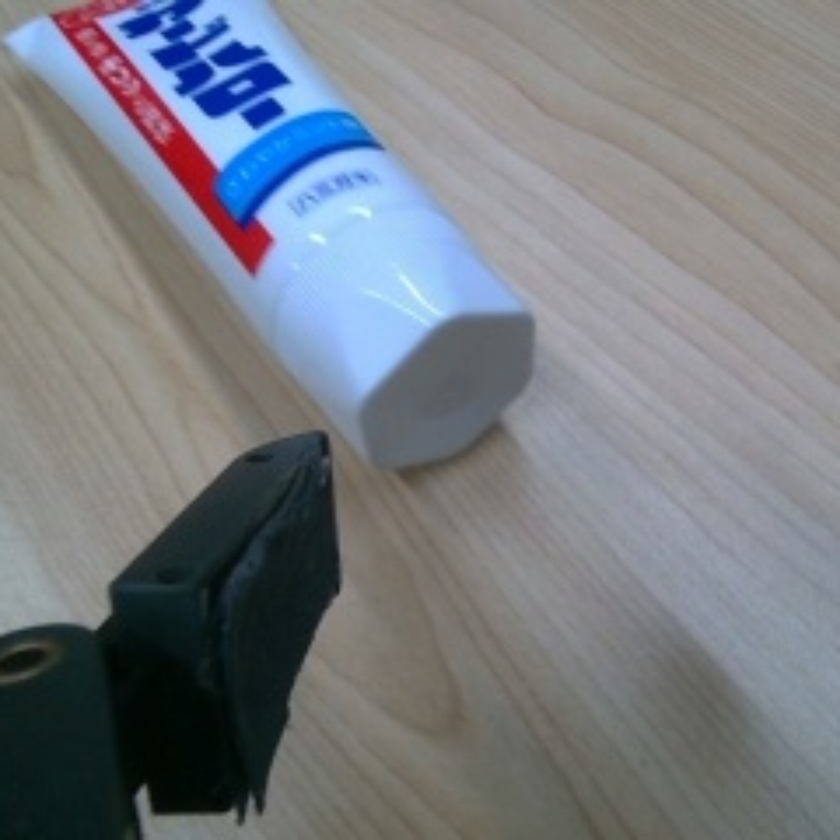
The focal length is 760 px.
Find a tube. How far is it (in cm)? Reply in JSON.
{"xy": [267, 211], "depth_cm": 12.4}
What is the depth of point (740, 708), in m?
0.126
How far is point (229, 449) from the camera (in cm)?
14.3
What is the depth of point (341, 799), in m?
0.116
